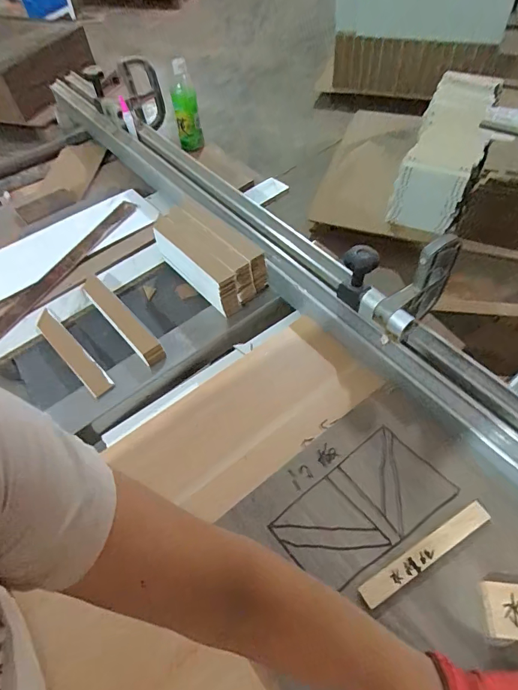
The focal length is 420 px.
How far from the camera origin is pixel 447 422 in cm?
56.2

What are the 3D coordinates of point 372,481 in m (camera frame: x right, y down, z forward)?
(0.146, 0.176, 0.535)

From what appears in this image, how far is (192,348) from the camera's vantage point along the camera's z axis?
2.331 feet

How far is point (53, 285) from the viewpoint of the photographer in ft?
2.759

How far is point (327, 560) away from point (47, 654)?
315 mm

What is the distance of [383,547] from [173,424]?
0.314 meters

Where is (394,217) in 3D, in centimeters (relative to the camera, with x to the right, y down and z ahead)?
(61.1, -57.8, 188.4)

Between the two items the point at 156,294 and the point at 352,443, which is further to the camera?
the point at 156,294

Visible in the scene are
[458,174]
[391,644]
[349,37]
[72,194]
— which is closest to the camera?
[391,644]

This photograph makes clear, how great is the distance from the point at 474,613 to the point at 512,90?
2.220 metres

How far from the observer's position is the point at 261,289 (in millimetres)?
766

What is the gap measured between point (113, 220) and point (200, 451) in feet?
1.967

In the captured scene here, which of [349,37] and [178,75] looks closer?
[178,75]

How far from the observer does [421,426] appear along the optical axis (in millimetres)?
573

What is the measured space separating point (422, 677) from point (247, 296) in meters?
0.564

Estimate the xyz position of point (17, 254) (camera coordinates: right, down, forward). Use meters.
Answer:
(-0.515, -0.192, 0.888)

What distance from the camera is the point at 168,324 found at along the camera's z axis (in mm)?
781

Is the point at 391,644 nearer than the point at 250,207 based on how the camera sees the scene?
Yes

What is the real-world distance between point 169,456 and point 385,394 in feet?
1.042

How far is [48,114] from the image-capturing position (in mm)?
2151

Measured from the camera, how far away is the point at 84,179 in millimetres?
1193

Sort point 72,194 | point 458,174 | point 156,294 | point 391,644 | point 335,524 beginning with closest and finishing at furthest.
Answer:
1. point 391,644
2. point 335,524
3. point 156,294
4. point 72,194
5. point 458,174

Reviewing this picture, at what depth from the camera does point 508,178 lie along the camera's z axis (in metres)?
1.594
